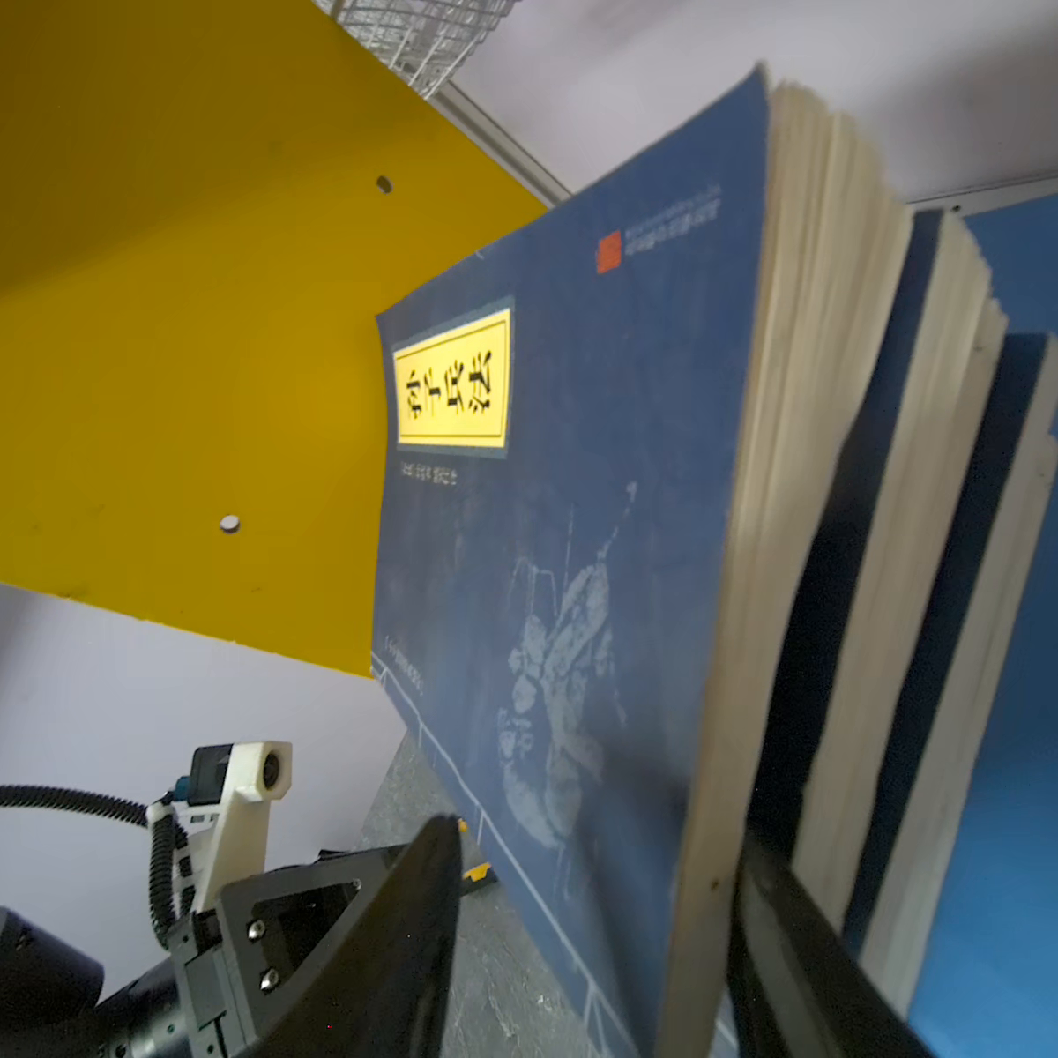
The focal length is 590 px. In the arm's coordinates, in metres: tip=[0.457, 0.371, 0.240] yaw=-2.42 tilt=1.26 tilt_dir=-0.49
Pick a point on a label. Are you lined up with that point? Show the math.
Label: pixel (451, 368)
Spot straight below the gripper: (578, 849)
Gap right in the image ≈ -0.026 m
Gap up in the image ≈ 0.111 m
Image right, in the arm's axes = (cos(yaw), sin(yaw)) = (cos(-2.42), sin(-2.42)) = (-0.751, -0.661)
Image up, in the arm's axes = (-sin(yaw), cos(yaw)) = (0.661, -0.751)
Move = gap right · image right + gap up · image up = -0.026 · (-0.751, -0.661) + 0.111 · (0.661, -0.751) = (0.093, -0.066) m
New position = tip + move = (0.457, 0.371) + (0.093, -0.066) = (0.550, 0.305) m
Distance to move = √(0.093² + (-0.066)²) = 0.114 m
Lined up (within 0.02 m)? 0.114 ≥ 0.02, so no
